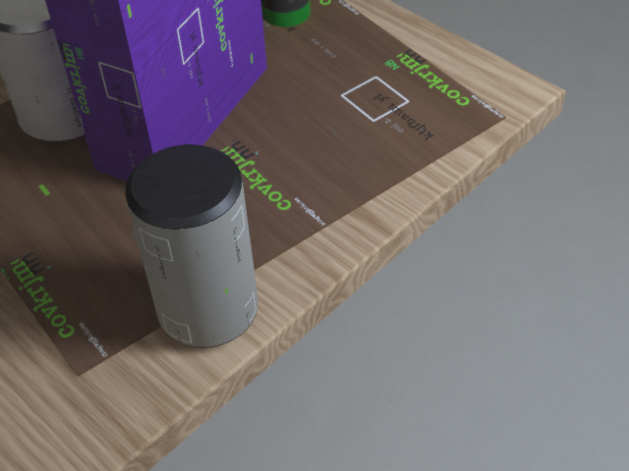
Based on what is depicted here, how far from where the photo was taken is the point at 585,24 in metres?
1.89

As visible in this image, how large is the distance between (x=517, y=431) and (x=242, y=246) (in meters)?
0.85

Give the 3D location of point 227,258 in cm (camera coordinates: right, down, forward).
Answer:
(-5.0, 1.3, 55.0)

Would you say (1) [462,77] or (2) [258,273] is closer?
(2) [258,273]

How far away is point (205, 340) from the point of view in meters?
0.60

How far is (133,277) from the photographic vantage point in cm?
64.8

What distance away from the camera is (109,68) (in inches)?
24.47

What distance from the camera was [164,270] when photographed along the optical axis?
0.55m

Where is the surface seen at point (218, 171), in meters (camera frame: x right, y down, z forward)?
(-0.054, -0.036, 0.539)

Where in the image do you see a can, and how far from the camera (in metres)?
(195,243), 0.528 metres

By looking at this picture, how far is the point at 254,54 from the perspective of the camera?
0.76m

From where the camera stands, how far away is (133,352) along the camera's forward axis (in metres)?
0.61

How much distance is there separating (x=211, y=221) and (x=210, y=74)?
217 mm

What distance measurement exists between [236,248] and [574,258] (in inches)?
41.23

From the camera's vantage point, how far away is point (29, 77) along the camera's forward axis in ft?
2.25

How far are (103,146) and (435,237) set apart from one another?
91.6 centimetres

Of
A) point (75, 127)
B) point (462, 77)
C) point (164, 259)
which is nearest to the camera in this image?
point (164, 259)

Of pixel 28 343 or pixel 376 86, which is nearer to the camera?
pixel 28 343
